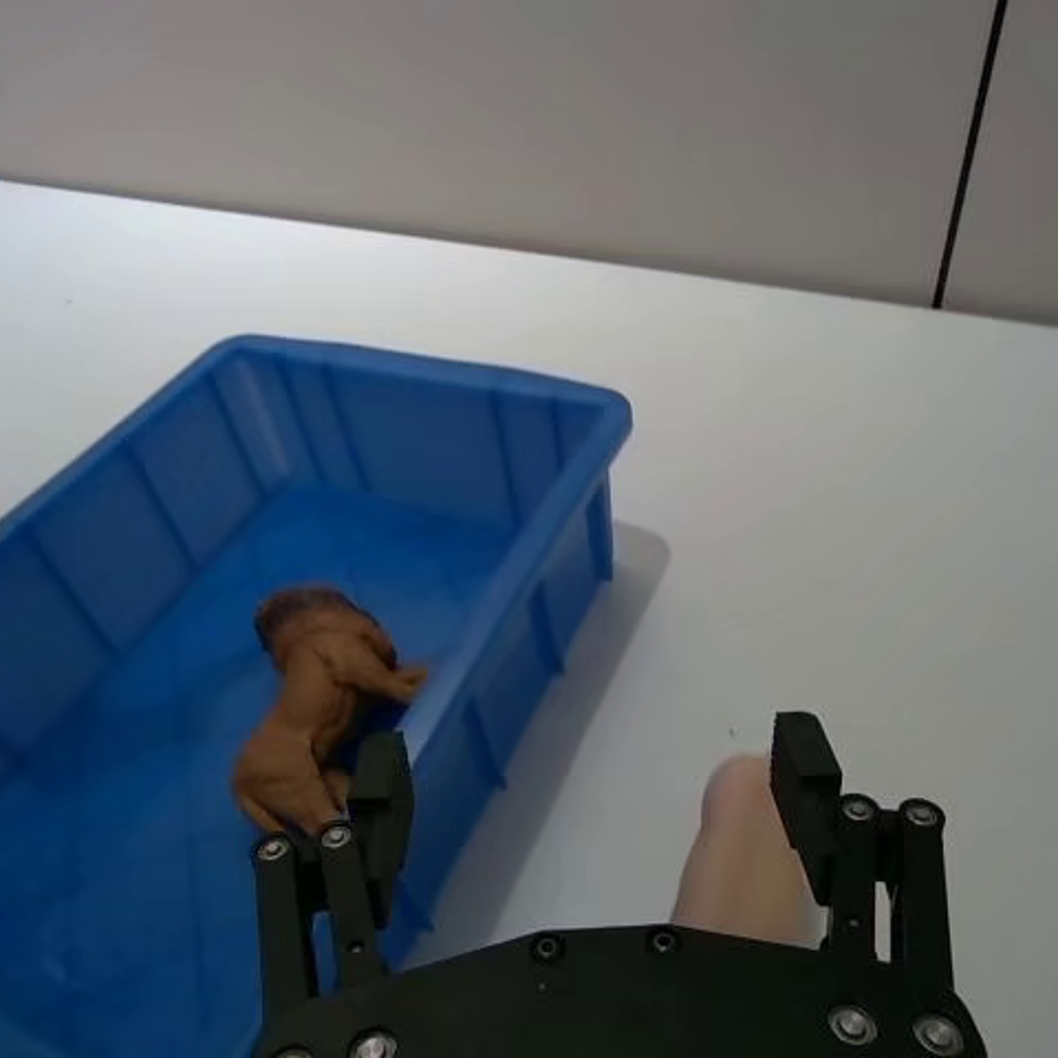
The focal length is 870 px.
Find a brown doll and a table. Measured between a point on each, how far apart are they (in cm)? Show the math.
Brown doll: pixel (316, 695), depth ≈ 27.0 cm
Table: pixel (966, 554), depth ≈ 32.8 cm
Difference in the image plane ≈ 23.3 cm
Depth difference = 32.8 - 27.0 = 5.8 cm
Total distance = √(difference in the image plane² + depth difference²) = √(23.3² + 5.8²) = 24.0 cm
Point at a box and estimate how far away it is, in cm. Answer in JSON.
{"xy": [527, 406], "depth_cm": 31.1}
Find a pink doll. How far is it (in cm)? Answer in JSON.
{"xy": [728, 847], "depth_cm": 20.2}
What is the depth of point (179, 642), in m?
0.328
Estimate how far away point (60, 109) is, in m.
0.646
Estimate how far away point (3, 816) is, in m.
0.281
